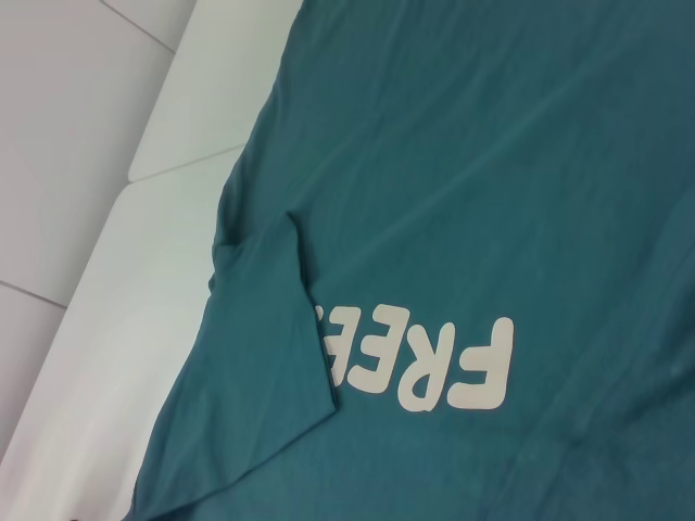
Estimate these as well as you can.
the spot at (x=487, y=382) depth (from camera) (cm): 32
nearer to lens (the spot at (x=543, y=49) / the spot at (x=559, y=275)): spot at (x=559, y=275)
sensor-to-spot at (x=264, y=321) distance (cm): 48
depth of the spot at (x=474, y=64) (cm): 43
3D dist the spot at (x=559, y=275) to the spot at (x=474, y=64) (cm): 18
